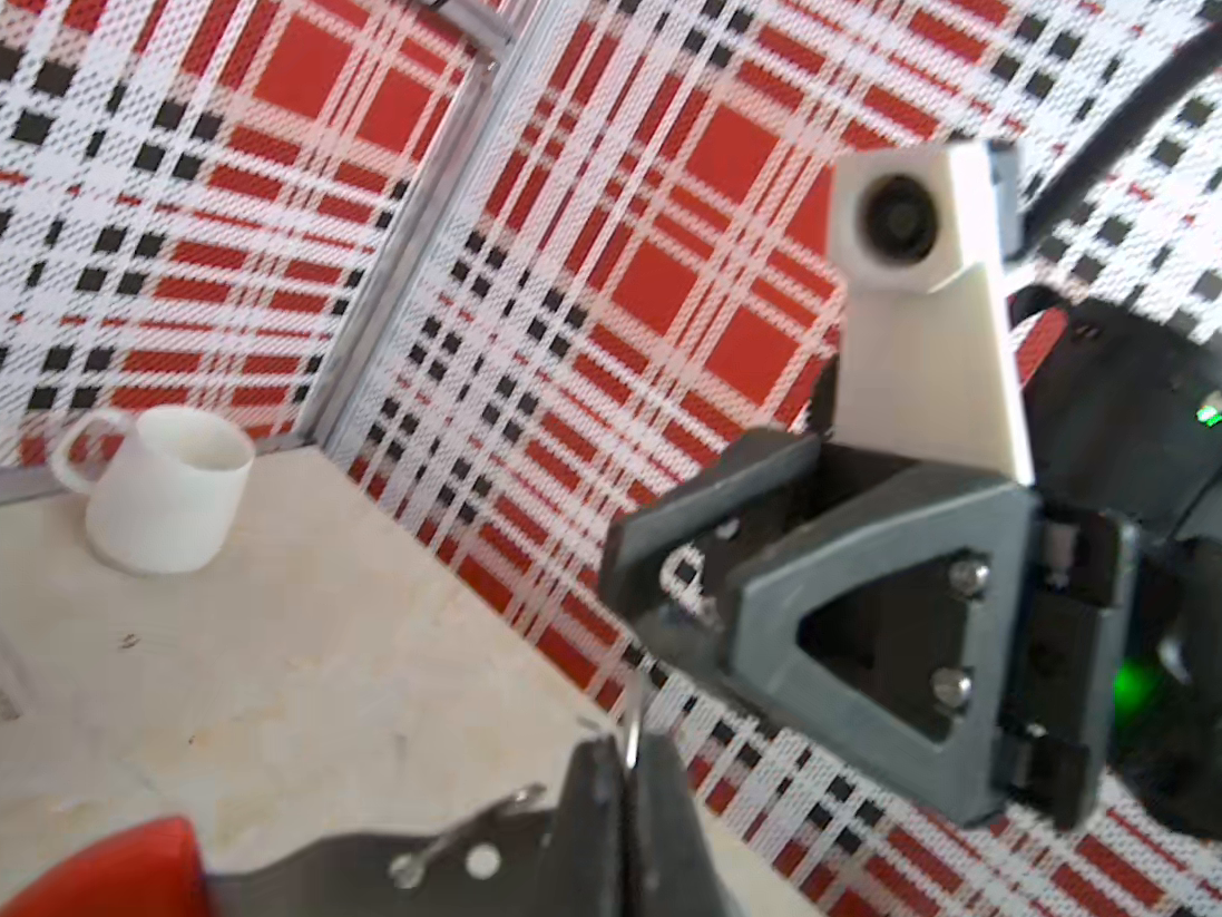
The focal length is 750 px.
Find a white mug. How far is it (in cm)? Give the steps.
Position in the image: (165, 497)
Edges: (50, 454), (234, 512)
Apparent size = sqrt((234 - 50)^2 + (512 - 454)^2) = 193 px
Real size ≈ 14.8 cm
Distance from the camera = focal length * real size / apparent size = 750 * 14.8 / 193 = 57.5 cm
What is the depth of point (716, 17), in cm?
72.1
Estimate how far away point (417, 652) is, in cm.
63.6
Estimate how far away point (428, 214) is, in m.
0.82
